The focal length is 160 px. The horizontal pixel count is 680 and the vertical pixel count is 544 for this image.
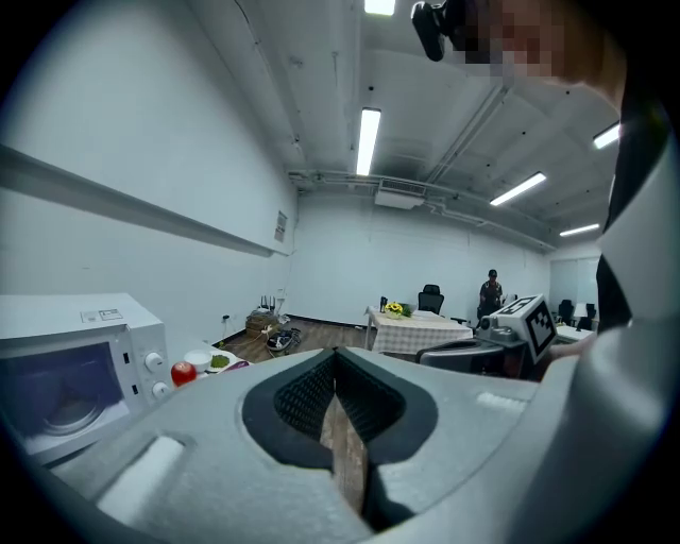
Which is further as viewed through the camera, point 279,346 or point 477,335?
point 279,346

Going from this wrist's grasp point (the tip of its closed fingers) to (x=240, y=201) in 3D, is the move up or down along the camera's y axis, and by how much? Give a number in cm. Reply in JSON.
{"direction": "up", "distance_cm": 89.0}

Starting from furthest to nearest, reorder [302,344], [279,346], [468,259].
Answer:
[468,259] → [302,344] → [279,346]

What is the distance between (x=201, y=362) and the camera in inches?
15.81

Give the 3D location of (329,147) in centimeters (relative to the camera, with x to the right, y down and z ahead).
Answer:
(-11.0, -205.8, 232.4)

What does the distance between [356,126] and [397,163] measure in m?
1.17

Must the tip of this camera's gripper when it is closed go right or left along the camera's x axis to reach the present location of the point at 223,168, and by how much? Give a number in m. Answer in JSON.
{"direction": "left", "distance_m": 1.193}

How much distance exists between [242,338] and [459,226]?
16.912 ft

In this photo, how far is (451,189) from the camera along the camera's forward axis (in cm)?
234.8

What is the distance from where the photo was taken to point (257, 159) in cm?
183.4

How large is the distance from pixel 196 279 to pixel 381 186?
126.32 inches

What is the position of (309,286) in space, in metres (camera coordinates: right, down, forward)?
(-0.602, 0.386, 3.569)

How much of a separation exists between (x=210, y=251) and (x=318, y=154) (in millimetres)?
2365

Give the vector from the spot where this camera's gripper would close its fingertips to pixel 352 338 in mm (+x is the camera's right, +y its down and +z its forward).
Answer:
(288, 1251, 2766)

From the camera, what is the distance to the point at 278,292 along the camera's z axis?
3.29 m

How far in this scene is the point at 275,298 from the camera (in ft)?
10.53

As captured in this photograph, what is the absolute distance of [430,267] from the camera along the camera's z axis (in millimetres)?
3431

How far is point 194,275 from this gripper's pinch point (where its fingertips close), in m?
1.93

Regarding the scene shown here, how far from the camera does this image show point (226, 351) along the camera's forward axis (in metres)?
1.71

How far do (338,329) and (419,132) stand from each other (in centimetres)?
382.8

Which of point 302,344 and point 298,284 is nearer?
point 302,344

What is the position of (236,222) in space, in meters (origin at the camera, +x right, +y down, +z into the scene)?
(-1.211, -0.566, 1.727)

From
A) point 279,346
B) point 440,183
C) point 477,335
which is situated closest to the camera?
point 477,335

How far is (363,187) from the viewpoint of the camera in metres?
3.51

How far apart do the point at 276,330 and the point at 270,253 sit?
1422 millimetres

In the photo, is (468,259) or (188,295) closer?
(188,295)

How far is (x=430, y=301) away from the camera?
2.89 m
